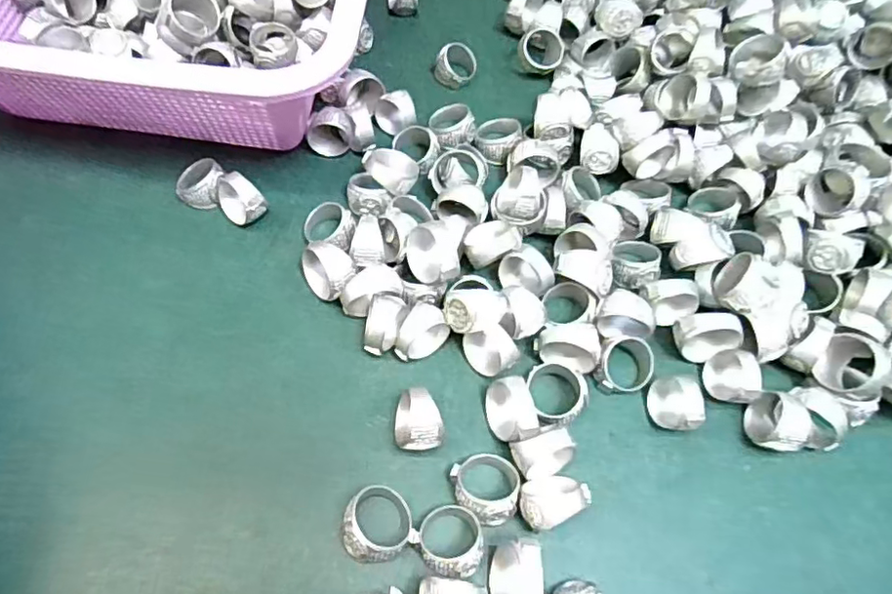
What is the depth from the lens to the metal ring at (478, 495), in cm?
24.0
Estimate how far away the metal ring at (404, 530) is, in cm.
23.1
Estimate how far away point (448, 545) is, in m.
0.22
